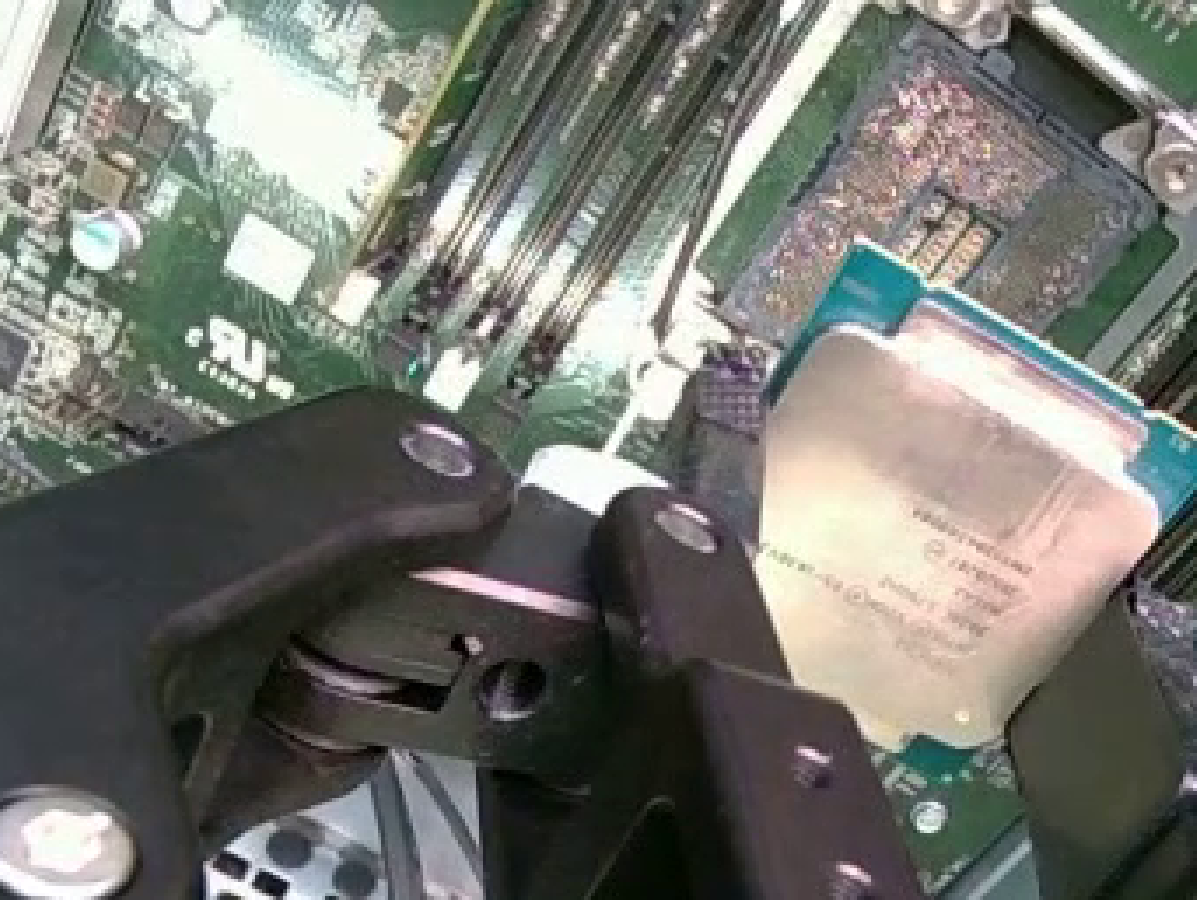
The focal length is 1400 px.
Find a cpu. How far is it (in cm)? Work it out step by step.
Position in the image: (957, 537)
Endpoints: (763, 423), (1090, 620)
Size in pixels = sqrt((1090 - 763)**2 + (620 - 423)**2) = 382 px
True size ~ 4.2 cm
Depth = focal length * true size / size in pixels = 1400 * 4.2 / 382 = 15.4 cm
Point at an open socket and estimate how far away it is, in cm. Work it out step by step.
Position in the image: (964, 169)
Endpoints: (826, 154), (1052, 331)
Size in pixels = sqrt((1052 - 826)**2 + (331 - 154)**2) = 287 px
True size ~ 4.9 cm
Depth = focal length * true size / size in pixels = 1400 * 4.9 / 287 = 23.9 cm
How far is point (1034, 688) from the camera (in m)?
0.16
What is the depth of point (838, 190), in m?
0.23
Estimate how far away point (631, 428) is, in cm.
25.7
